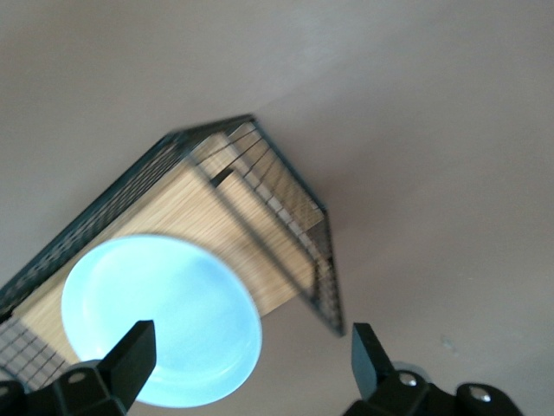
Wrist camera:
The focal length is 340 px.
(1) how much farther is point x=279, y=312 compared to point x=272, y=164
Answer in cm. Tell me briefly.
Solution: The front-to-back separation from point x=272, y=164 back to point x=279, y=312 is 11.6 cm.
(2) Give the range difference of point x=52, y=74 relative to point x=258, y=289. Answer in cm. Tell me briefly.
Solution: Taking point x=258, y=289 as the reference, point x=52, y=74 is farther away by 10.6 cm.
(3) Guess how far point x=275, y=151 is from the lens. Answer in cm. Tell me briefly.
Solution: From the lens, point x=275, y=151 is about 41.6 cm away.
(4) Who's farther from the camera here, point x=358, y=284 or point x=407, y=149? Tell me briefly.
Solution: Comparing point x=407, y=149 and point x=358, y=284, the more distant object is point x=358, y=284.
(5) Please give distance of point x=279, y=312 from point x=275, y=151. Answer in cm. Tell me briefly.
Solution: A string stretched from point x=279, y=312 to point x=275, y=151 would measure 24.1 cm.
